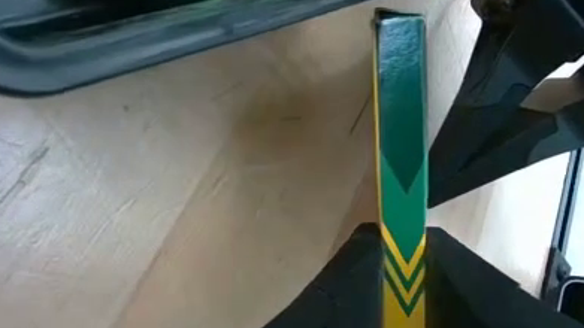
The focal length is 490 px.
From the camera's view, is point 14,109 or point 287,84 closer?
point 14,109

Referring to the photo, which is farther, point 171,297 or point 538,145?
point 538,145

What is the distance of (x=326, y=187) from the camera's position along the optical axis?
14.4 centimetres

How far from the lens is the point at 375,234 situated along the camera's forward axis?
3.84 inches

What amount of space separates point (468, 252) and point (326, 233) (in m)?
0.061

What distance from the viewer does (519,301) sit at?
0.066 m

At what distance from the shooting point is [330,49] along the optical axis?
14.7cm

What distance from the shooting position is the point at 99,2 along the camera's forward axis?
0.105m

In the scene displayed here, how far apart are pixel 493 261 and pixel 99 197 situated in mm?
164

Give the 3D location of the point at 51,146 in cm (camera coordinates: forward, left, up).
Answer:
(9.9, 4.6, 0.3)

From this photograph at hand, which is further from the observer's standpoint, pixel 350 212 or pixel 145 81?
pixel 350 212

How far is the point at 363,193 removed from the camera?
153mm

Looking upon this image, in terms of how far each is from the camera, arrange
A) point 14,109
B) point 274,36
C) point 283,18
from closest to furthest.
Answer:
point 283,18 < point 14,109 < point 274,36

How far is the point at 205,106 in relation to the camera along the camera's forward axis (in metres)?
0.120

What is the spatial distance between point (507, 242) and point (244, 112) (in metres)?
0.147

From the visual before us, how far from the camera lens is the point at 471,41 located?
19.9cm

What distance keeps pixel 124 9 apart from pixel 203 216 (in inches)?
1.93

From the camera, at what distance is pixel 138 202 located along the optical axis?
109 millimetres

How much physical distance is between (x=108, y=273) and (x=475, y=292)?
0.073m

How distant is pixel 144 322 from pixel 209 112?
5.0 centimetres

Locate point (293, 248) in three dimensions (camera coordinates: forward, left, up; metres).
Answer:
(0.135, -0.001, -0.023)

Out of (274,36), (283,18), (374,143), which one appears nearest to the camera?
(283,18)

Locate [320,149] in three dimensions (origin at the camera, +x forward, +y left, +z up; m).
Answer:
(0.143, -0.009, 0.004)
